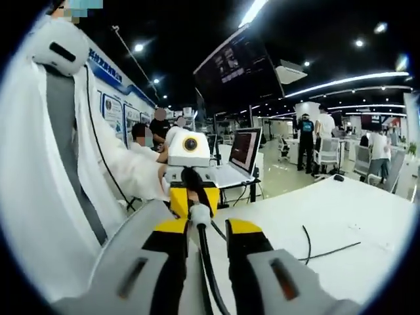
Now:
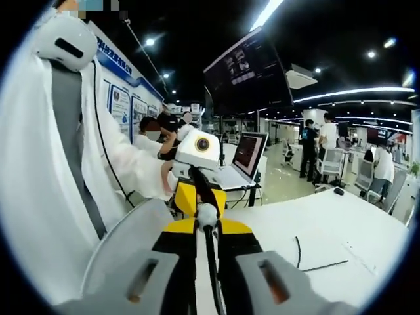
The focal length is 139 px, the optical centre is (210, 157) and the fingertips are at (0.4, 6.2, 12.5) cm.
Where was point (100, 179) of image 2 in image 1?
[99, 185]
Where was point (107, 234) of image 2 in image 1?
[110, 239]
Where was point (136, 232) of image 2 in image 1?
[138, 236]
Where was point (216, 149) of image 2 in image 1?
[205, 147]
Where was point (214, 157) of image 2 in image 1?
[204, 155]
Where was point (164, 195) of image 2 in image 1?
[164, 196]
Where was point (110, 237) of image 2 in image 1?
[112, 242]
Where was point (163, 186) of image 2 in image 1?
[161, 185]
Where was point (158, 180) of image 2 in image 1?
[156, 182]
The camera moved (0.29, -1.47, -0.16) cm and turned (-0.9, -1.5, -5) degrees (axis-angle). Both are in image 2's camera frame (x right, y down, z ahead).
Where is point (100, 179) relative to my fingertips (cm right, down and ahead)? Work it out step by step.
Match in image 1: (99, 185)
Lens distortion: too large to triangulate
Depth ≈ 21.2 cm
Right of the camera ≈ -22.1 cm
Down from the camera ≈ 4.4 cm
Offset = (right, down, depth) − fingertips = (-22.1, 4.4, 21.2) − (0.4, 6.2, 12.5) = (-22.5, -1.8, 8.7) cm
Is that point where the fingertips would close? no
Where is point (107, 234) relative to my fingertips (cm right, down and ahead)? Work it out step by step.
Match in image 1: (110, 239)
Lens distortion: too large to triangulate
Depth ≈ 16.4 cm
Right of the camera ≈ -17.9 cm
Down from the camera ≈ 13.5 cm
Offset = (right, down, depth) − fingertips = (-17.9, 13.5, 16.4) − (0.4, 6.2, 12.5) = (-18.3, 7.3, 3.9) cm
Is that point where the fingertips would close? no
